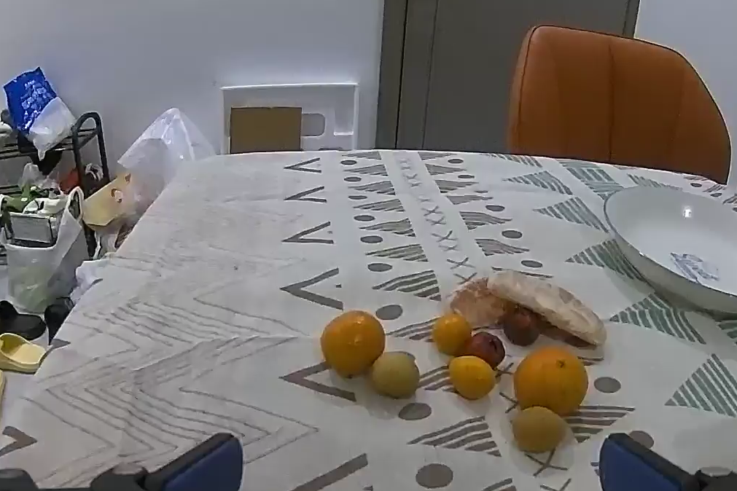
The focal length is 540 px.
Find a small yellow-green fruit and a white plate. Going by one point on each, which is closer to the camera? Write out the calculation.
Small yellow-green fruit: at (394, 374), depth: about 30.1 cm
White plate: at (694, 248), depth: about 48.9 cm
Depths: 30.1 < 48.9
Answer: small yellow-green fruit
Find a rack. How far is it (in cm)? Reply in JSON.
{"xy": [87, 130], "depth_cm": 153.9}
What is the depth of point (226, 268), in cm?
39.5
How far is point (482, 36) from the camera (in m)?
1.635
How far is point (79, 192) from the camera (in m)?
1.425
